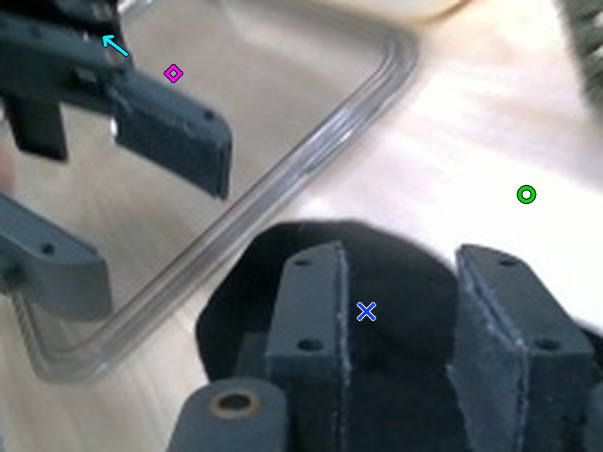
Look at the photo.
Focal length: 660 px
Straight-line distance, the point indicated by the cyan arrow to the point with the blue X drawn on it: twelve centimetres.
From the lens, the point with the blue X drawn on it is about nineteen centimetres away.
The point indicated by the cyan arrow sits twenty-one centimetres from the camera.
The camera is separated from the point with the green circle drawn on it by twenty centimetres.
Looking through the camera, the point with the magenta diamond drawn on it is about thirty-nine centimetres away.
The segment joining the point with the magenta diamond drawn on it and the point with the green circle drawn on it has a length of twenty-five centimetres.
